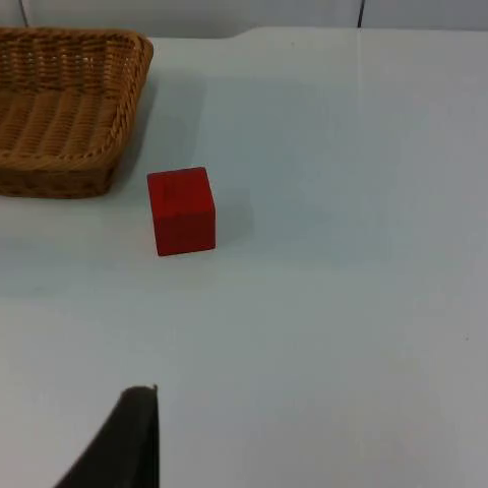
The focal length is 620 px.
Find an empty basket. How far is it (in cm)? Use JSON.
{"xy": [3, 168], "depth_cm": 50.1}
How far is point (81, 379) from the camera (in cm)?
43.7
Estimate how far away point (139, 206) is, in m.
0.544
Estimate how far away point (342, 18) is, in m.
0.700
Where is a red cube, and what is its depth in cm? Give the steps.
Pixel: (182, 210)
Edge pixels: (177, 170), (189, 253)
Span in the image = sqrt((189 - 177)^2 + (253 - 170)^2) = 84 px
True span ≈ 6.7 cm
Distance from the camera = focal length * true span / span in the image = 620 * 6.7 / 84 = 49.5 cm
